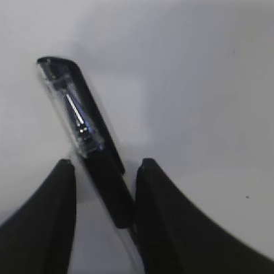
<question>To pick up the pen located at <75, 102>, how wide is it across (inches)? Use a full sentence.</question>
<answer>The pen located at <75, 102> has a width of 0.6 in.</answer>
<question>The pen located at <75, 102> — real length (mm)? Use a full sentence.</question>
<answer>At its longest, the pen located at <75, 102> measures roughly 69 mm.</answer>
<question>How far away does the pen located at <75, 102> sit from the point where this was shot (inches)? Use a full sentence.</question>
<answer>The pen located at <75, 102> sits 4.7 in from the camera.</answer>
